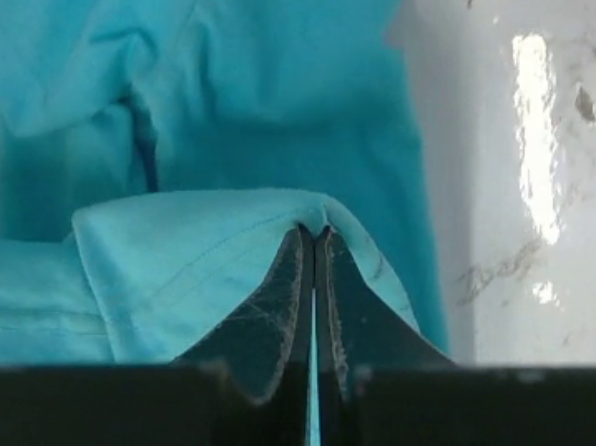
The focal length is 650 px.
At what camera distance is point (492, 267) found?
0.248 meters

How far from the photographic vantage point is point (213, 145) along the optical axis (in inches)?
9.49

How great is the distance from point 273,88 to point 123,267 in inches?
3.09

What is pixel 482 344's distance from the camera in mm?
263

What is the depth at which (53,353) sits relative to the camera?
0.222 meters

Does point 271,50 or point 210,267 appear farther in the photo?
point 271,50

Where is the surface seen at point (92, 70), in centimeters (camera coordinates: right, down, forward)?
(-7.3, -5.4, 22.9)

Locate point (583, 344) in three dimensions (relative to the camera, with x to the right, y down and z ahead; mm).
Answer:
(111, 47, 253)

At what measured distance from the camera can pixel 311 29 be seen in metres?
0.216

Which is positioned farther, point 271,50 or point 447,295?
point 447,295

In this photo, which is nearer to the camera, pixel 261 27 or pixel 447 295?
pixel 261 27

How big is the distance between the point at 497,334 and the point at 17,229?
0.653 ft

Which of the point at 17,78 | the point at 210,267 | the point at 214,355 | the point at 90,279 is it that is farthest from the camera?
the point at 17,78

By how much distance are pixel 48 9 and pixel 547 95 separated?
179 mm

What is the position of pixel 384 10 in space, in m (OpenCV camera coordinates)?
(0.029, -0.071, 0.211)

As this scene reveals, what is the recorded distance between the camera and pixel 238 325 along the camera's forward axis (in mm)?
94

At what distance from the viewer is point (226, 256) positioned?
7.20 inches

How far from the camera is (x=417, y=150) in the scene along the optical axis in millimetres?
231

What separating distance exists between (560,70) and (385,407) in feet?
0.676

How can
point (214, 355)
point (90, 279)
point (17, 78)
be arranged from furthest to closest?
point (17, 78), point (90, 279), point (214, 355)

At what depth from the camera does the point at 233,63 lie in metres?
0.223

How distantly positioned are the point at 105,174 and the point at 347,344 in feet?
0.612

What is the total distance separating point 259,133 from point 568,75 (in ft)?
0.360
